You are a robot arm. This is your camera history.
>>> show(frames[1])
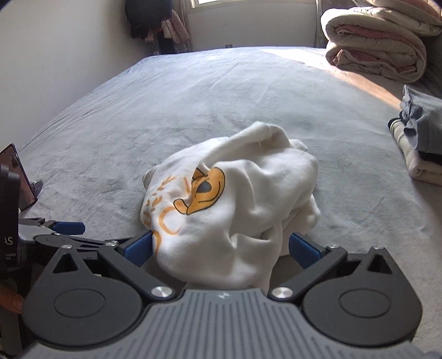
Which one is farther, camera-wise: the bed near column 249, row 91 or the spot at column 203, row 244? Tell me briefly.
Looks like the bed near column 249, row 91.
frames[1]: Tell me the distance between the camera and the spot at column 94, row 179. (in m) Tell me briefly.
About 0.356 m.
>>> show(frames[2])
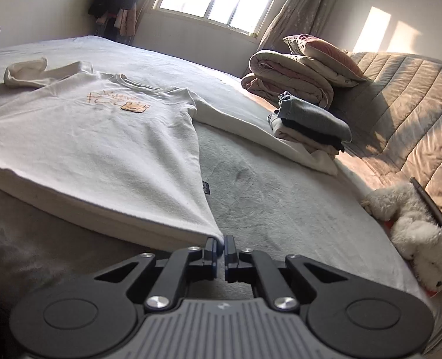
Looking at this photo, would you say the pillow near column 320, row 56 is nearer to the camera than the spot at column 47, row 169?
no
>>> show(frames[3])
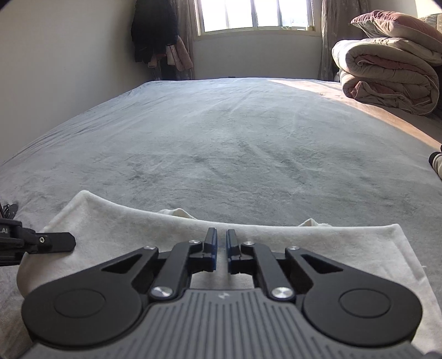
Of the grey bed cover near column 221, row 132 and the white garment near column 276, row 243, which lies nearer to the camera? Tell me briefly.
Looks like the white garment.
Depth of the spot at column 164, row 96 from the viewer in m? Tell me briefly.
The depth is 0.936 m.
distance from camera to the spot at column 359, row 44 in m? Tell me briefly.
Approximately 0.537 m.
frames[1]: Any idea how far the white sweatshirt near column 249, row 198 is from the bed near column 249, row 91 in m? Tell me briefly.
It comes to 0.466 m.
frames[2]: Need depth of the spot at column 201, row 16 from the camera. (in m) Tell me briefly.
Its depth is about 2.167 m.
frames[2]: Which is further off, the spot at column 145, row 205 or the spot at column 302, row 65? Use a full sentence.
The spot at column 302, row 65 is the more distant one.
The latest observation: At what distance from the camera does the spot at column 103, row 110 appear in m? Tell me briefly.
Somewhere near 0.913 m.
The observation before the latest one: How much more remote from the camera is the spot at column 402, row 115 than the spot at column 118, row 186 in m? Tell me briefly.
0.458 m more distance.
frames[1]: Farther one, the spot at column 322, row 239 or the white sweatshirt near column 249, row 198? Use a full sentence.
The spot at column 322, row 239 is the more distant one.
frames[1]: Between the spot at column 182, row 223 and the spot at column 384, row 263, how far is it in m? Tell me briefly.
They're about 0.118 m apart.
